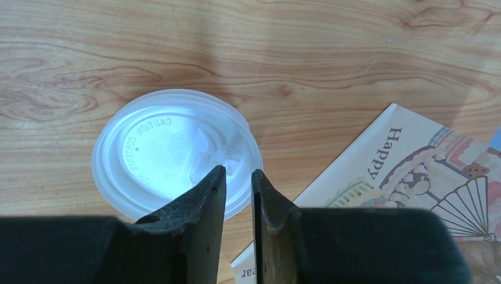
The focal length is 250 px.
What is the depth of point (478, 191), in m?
0.141
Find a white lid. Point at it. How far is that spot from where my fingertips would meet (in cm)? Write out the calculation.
Where the fingertips would meet: pixel (237, 171), depth: about 14.9 cm
White lid: pixel (176, 133), depth: about 14.7 cm
Forward = object depth - fingertip depth = 14.7 - 14.9 = -0.2 cm
Right of the fingertips: about -3.6 cm
Down from the fingertips: about -2.2 cm
Distance = sqrt(forward^2 + right^2 + down^2) = sqrt((-0.2)^2 + (-3.6)^2 + (-2.2)^2) = 4.2 cm
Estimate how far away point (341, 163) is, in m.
0.216
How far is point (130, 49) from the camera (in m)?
0.133
